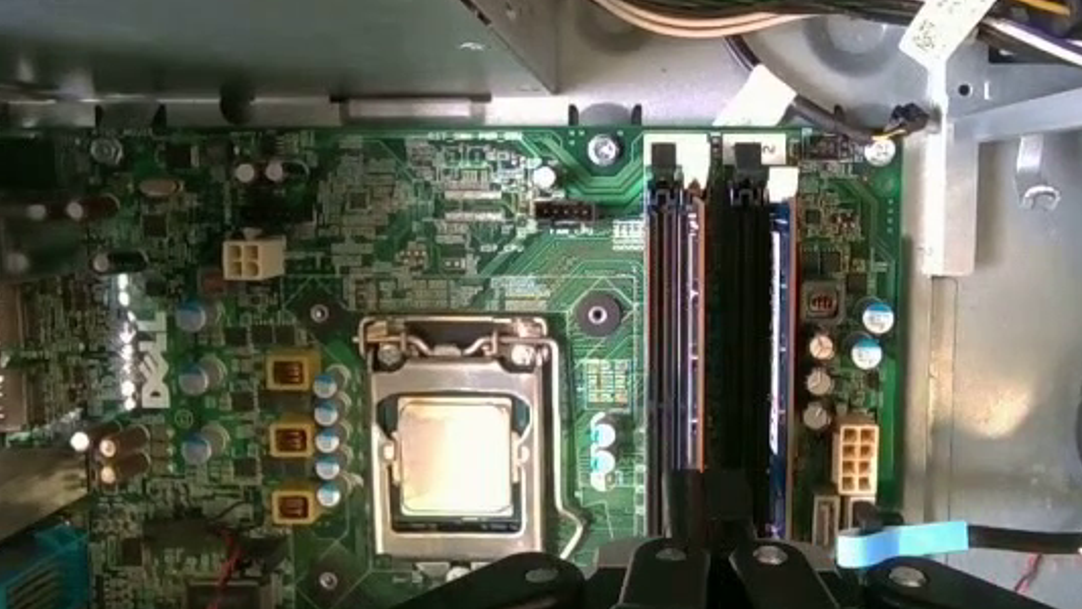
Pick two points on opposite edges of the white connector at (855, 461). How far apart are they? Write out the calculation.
Actual size ≈ 1.9 cm
Opposite edges: (855, 423), (855, 496)
Size in pixels = 496 - 423 = 73 px
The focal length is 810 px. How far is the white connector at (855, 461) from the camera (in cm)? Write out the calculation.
Depth = focal length · actual size / size in pixels = 810 · 1.9 / 73 = 21.1 cm
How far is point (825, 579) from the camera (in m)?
0.112
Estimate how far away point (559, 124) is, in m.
0.219
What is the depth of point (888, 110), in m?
0.219
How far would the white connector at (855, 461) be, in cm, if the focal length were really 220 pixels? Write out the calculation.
Depth = focal length · actual size / size in pixels = 220 · 1.9 / 73 = 5.7 cm
